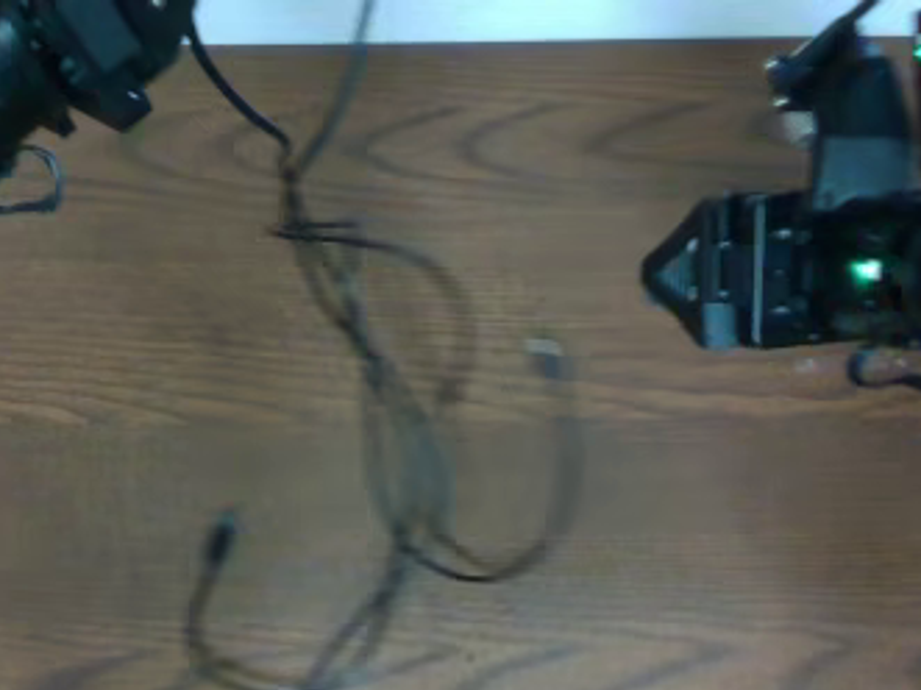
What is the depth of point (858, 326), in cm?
53.9
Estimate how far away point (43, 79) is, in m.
0.411
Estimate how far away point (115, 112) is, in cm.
40.4
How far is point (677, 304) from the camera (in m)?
0.606
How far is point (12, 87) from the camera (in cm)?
40.6
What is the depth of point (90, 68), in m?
0.394
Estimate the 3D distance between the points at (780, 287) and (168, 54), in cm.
27.8
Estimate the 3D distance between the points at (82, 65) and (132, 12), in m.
0.039
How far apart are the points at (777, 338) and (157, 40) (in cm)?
29.0
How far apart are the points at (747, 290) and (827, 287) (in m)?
0.039
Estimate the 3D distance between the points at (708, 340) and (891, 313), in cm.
8.2
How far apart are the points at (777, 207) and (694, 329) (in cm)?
6.7
